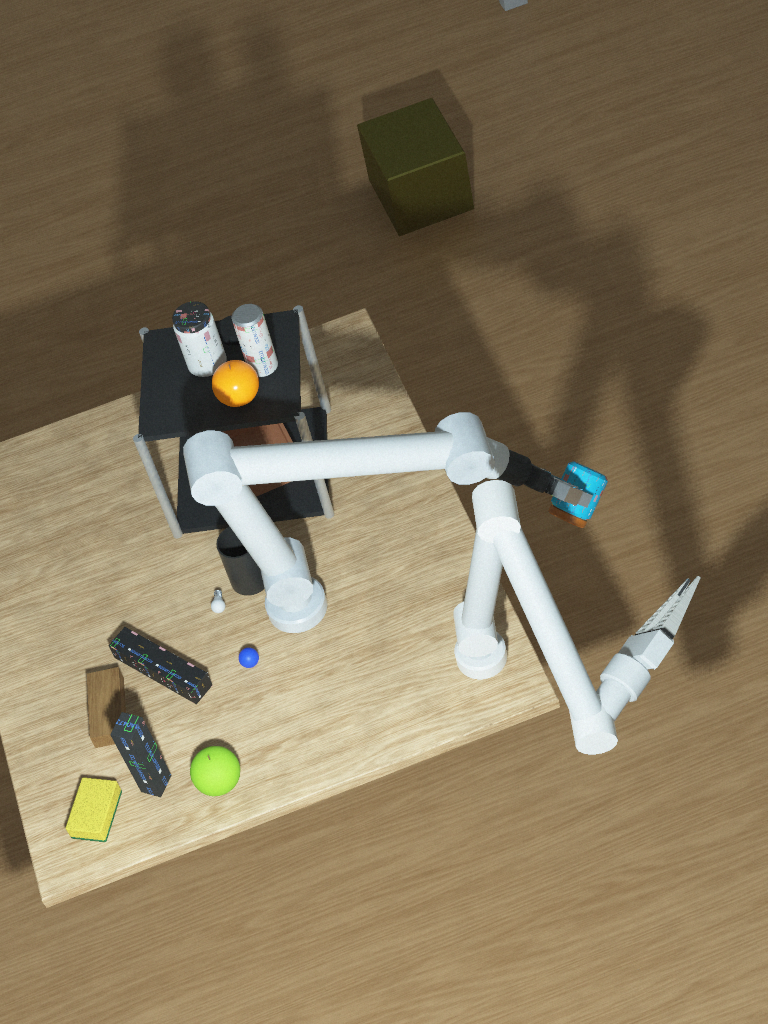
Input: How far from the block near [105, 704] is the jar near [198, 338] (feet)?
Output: 2.1 ft
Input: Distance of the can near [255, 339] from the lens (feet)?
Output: 10.1 ft
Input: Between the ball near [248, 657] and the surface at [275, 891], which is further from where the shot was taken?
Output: The surface at [275, 891]
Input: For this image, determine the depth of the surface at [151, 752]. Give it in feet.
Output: 9.7 ft
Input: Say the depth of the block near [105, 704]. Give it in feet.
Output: 10.2 ft
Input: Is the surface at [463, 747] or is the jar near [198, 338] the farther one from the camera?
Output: The surface at [463, 747]
